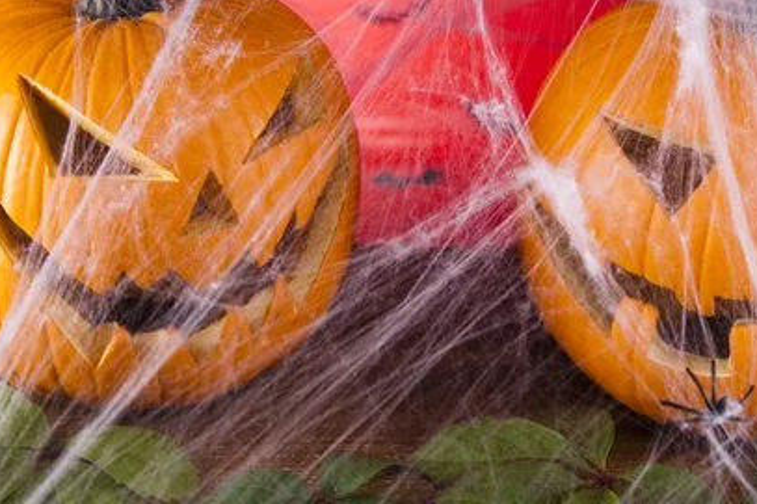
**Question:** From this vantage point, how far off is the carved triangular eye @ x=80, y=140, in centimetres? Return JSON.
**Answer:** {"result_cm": 82.1}

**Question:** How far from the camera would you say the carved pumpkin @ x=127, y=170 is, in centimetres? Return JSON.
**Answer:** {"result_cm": 80.7}

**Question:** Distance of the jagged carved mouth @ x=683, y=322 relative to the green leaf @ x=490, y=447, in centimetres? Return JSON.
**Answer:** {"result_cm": 11.5}

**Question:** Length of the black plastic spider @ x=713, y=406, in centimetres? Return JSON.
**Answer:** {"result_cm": 4.7}

